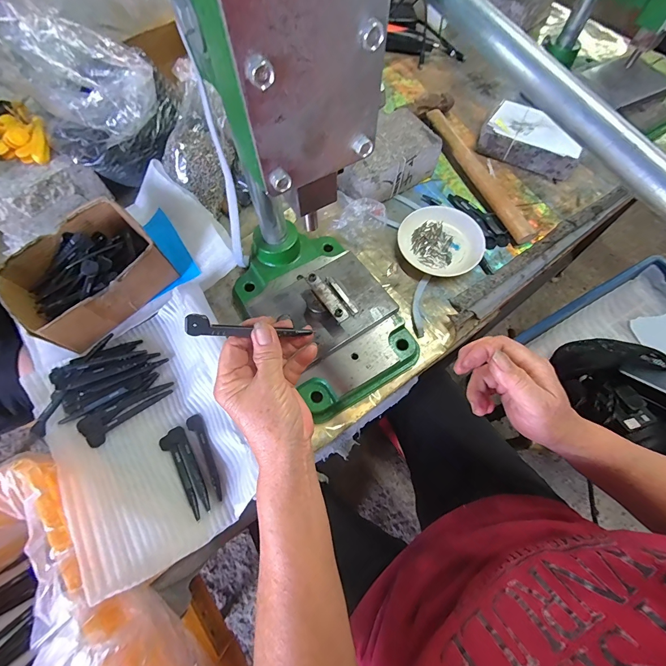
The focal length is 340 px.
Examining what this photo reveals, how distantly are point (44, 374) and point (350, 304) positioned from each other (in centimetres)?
37.2

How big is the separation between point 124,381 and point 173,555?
19.7 cm

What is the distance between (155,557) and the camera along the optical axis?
0.315m

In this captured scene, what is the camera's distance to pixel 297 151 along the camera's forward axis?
189mm

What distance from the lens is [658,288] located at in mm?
657

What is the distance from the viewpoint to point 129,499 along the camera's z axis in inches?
13.63

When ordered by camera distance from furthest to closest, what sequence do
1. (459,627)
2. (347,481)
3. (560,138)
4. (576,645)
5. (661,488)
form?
1. (347,481)
2. (560,138)
3. (661,488)
4. (459,627)
5. (576,645)

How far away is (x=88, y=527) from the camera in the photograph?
319 millimetres

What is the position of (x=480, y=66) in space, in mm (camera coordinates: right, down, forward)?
(281, -505, 645)

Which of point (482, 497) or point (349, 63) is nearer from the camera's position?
point (349, 63)

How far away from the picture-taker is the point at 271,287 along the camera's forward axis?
1.405ft

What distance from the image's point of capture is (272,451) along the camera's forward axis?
0.248 meters

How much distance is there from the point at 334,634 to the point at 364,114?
0.337 m

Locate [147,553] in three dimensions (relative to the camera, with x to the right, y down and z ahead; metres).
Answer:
(-0.171, 0.205, 0.316)

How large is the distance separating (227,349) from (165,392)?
190 millimetres

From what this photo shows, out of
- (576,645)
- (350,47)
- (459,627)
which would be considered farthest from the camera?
(459,627)

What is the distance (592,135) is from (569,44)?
656mm

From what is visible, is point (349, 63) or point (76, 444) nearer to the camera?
point (349, 63)

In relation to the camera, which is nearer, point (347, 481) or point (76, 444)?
point (76, 444)

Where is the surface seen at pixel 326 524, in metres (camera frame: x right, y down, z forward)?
(-0.005, 0.157, 0.277)

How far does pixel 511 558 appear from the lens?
250 millimetres

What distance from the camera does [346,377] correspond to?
1.234ft

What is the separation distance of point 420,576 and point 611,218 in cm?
59.0
